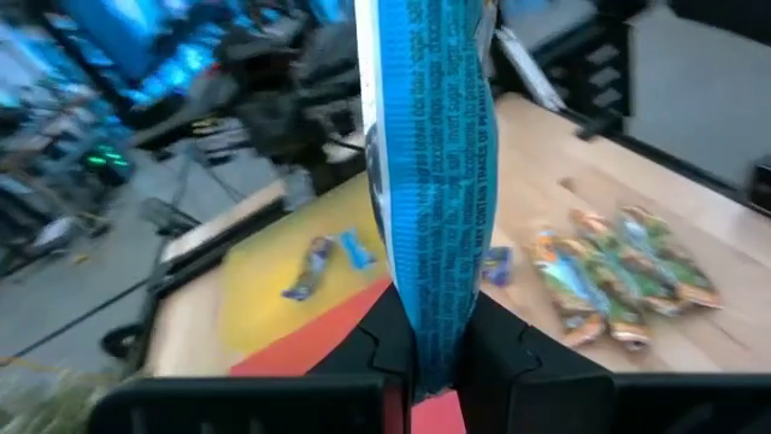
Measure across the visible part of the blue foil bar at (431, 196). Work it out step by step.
Actual size ≈ 2.1 cm
Endpoints: (374, 201), (497, 192)
Size in the image = √((497 - 374)² + (201 - 192)²) = 123 px
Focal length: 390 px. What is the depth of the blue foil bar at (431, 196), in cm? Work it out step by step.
Depth = focal length · actual size / size in the image = 390 · 2.1 / 123 = 6.7 cm
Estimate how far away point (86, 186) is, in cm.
376.0
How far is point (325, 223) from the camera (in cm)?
59.7
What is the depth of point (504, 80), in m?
0.682
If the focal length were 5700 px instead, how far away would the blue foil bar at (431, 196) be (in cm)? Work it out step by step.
Depth = focal length · actual size / size in the image = 5700 · 2.1 / 123 = 97.3 cm
